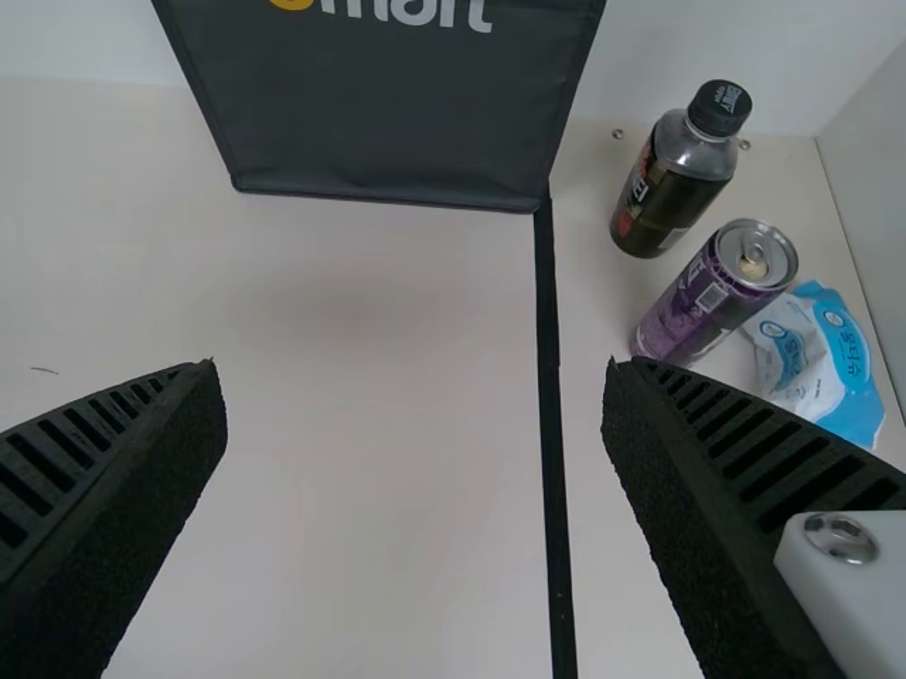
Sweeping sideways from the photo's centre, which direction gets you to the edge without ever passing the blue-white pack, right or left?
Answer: left
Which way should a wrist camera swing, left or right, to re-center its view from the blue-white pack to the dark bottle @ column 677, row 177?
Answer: left
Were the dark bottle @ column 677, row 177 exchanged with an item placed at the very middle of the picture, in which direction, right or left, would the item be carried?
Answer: right
